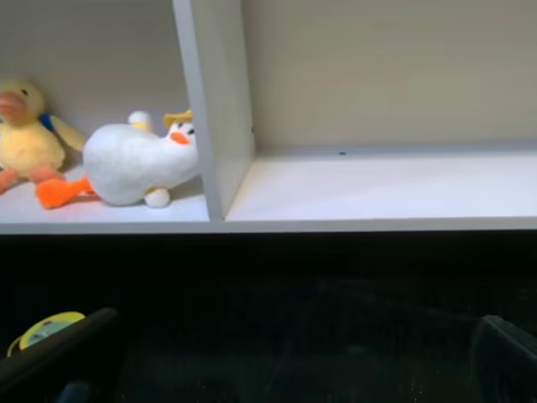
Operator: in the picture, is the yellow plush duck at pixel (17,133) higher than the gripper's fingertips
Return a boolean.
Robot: True.
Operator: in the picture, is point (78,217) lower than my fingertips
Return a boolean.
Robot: False.
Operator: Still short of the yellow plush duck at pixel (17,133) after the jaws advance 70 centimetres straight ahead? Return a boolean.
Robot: False
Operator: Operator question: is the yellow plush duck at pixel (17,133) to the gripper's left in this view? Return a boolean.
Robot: True
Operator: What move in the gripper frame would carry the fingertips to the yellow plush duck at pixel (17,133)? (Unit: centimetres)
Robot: Left 31 centimetres, then down 5 centimetres, then forward 31 centimetres.
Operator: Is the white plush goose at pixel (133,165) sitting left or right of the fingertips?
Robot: Left.
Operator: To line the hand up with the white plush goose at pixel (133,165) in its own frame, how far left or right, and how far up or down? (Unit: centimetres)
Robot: Left 15 centimetres, then down 5 centimetres.
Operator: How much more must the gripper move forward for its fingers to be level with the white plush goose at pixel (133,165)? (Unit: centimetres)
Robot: Around 22 centimetres.
